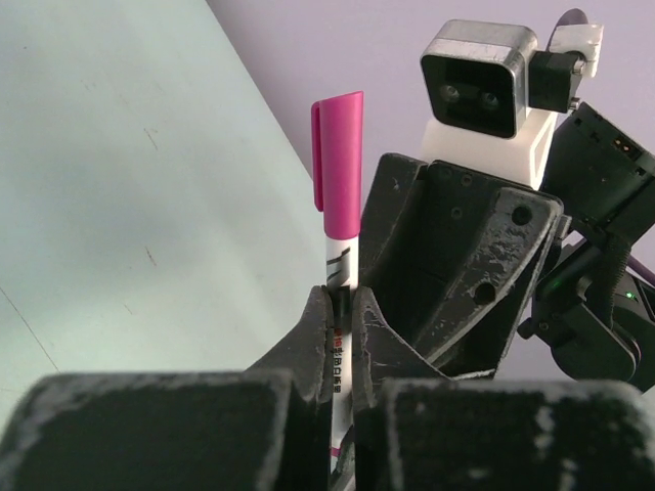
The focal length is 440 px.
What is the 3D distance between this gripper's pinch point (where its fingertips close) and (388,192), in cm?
6.5

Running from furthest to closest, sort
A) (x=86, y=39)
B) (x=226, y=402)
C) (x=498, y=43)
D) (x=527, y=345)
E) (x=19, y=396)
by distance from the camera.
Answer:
1. (x=527, y=345)
2. (x=86, y=39)
3. (x=19, y=396)
4. (x=498, y=43)
5. (x=226, y=402)

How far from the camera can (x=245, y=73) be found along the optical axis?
665 mm

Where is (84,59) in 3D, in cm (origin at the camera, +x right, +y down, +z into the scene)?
(-24.1, -18.5, 44.8)

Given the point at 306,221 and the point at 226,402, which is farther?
the point at 306,221

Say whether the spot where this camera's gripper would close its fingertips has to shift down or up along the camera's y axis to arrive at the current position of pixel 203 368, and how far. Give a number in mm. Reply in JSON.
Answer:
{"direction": "down", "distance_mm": 89}

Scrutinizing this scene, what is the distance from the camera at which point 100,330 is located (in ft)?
1.107

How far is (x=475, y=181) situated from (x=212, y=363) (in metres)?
0.300

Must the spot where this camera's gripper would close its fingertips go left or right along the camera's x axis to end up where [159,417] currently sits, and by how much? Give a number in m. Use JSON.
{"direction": "left", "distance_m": 0.019}

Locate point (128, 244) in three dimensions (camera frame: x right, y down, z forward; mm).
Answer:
(-171, 0, 389)

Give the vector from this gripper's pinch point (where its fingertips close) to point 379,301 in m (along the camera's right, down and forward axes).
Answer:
(0.016, 0.006, 0.039)

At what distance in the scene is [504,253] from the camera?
0.542 ft

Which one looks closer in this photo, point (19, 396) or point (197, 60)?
point (19, 396)

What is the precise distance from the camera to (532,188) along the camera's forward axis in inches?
6.76

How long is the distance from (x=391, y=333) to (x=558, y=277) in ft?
0.649

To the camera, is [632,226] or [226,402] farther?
[632,226]

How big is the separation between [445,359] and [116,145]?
14.87 inches

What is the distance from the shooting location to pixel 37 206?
347mm

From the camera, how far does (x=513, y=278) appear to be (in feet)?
0.533

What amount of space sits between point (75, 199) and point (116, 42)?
0.734ft

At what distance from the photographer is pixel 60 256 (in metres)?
0.342

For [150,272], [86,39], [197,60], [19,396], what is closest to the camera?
[19,396]

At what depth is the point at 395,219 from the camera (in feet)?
0.617

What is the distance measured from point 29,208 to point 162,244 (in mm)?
106

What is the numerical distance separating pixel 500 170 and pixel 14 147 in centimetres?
36.4

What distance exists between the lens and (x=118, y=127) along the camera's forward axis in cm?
44.1

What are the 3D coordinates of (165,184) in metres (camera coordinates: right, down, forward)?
(-0.162, -0.061, 0.451)
